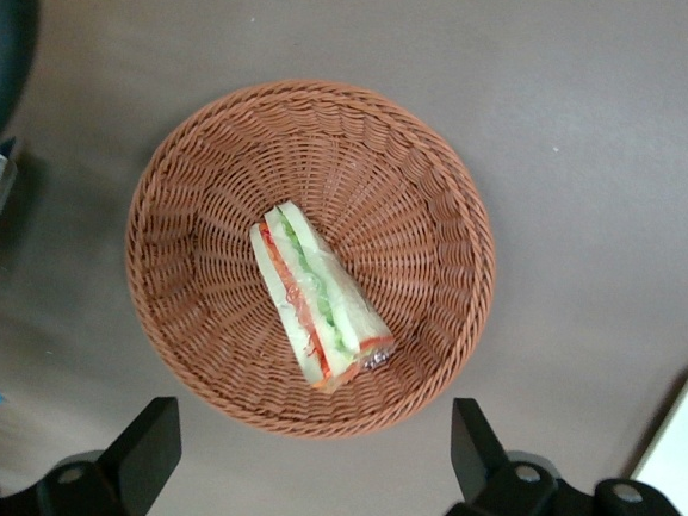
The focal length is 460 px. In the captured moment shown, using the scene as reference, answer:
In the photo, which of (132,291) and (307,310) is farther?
(132,291)

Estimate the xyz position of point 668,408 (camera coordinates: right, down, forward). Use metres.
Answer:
(0.299, 0.139, 0.418)

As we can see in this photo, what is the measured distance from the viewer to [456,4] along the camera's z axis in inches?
13.97

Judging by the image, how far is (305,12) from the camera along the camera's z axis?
1.205 ft

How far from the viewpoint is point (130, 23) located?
382 mm

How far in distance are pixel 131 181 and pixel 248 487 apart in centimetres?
33.1

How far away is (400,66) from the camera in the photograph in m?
0.370

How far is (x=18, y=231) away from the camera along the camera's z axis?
17.29 inches

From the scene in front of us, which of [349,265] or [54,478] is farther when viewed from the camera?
[349,265]

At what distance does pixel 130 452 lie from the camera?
11.7 centimetres

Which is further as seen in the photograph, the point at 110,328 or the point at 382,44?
the point at 110,328

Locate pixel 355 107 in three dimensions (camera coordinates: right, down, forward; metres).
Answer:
(0.009, -0.107, 0.328)

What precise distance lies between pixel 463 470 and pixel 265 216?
0.927ft

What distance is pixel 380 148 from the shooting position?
0.368 metres

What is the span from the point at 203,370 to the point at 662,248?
40.8 centimetres

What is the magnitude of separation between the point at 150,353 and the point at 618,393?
17.57 inches

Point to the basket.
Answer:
(446,191)

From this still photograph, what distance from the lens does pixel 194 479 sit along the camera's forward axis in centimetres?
49.2
